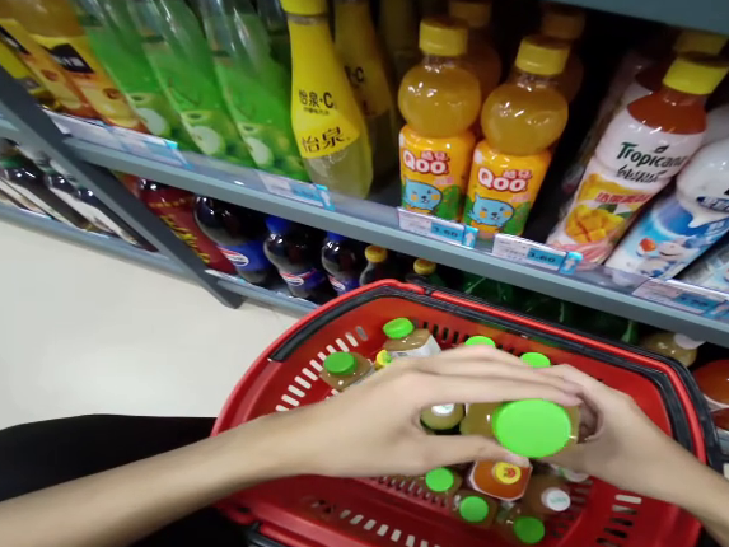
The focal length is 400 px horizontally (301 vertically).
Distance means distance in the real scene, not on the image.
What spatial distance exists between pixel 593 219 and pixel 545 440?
0.228 meters

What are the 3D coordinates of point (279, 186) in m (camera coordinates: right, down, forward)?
(-0.078, -0.112, 0.450)

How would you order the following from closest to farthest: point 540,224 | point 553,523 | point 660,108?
point 660,108, point 540,224, point 553,523

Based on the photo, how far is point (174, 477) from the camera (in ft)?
0.708

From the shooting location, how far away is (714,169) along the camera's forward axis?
230mm

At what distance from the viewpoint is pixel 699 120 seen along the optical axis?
225 mm

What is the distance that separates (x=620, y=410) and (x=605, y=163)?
0.224 metres

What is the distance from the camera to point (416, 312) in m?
0.555

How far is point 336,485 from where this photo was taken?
0.550 meters

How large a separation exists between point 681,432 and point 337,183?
49.2 centimetres

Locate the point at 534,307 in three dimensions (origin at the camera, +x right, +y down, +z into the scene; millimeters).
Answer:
(228, 60, 509)

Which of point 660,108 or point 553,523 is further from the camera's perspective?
point 553,523

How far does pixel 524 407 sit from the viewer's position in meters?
0.186

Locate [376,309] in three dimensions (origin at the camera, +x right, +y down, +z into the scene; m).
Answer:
(0.020, 0.068, 0.580)

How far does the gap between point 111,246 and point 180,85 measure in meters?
0.671

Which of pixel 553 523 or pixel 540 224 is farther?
pixel 553 523

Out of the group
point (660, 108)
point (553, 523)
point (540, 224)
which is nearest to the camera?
point (660, 108)

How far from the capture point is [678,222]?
26.1cm

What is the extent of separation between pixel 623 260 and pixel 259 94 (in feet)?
1.156

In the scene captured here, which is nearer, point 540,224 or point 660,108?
point 660,108

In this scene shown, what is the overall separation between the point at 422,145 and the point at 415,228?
0.340ft

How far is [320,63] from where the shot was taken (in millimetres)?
339

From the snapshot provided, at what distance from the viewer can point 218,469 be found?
21.2 cm
